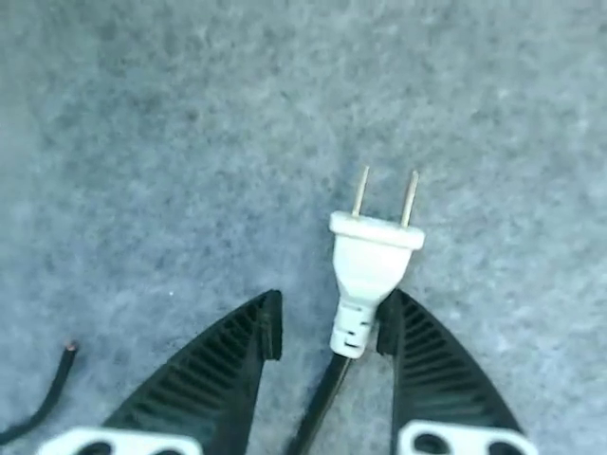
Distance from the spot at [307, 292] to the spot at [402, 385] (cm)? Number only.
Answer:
4.1
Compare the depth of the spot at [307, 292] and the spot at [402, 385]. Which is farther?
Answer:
spot at [307, 292]
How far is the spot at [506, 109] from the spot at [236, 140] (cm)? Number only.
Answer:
7.1
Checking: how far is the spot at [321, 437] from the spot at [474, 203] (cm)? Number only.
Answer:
8.0
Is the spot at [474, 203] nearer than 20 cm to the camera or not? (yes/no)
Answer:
Yes.
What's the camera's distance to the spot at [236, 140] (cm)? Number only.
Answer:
11.9
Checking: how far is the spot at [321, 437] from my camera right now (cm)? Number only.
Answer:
12.6
